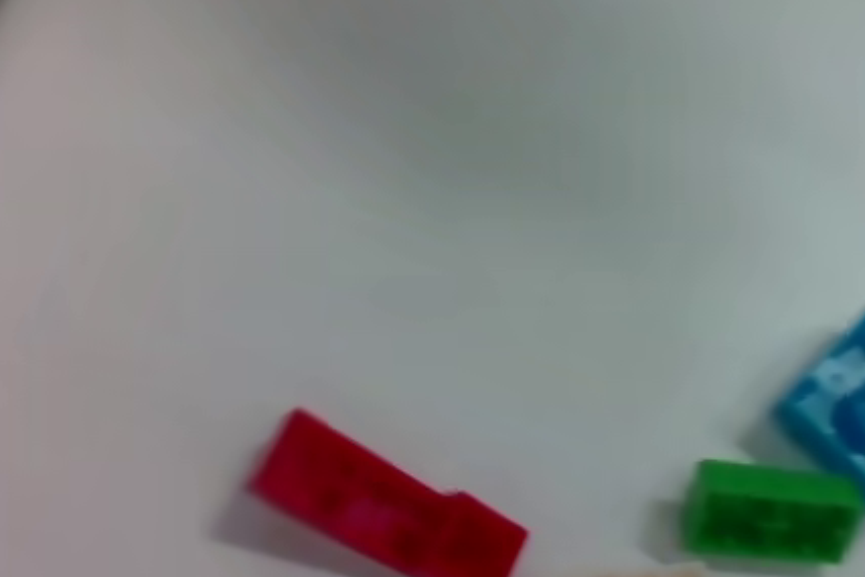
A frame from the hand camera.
the green block located at column 746, row 511 breadth	0.018 meters
the red block located at column 446, row 541 width (real)	0.016 meters
length (the green block located at column 746, row 511)	0.034 meters
lens-to-red block located at column 446, row 541 distance	0.223 meters
